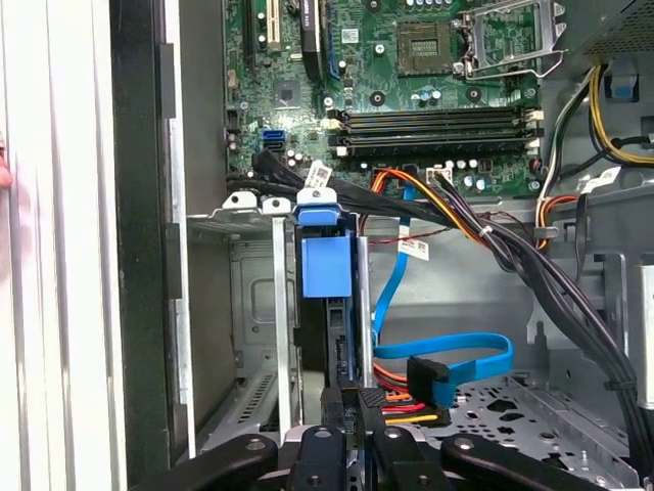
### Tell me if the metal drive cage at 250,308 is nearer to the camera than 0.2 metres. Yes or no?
No

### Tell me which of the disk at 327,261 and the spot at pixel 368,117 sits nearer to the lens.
disk at 327,261

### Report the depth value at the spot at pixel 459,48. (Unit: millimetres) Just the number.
317

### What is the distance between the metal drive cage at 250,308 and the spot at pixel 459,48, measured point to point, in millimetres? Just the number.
267

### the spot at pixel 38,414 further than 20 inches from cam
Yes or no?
No

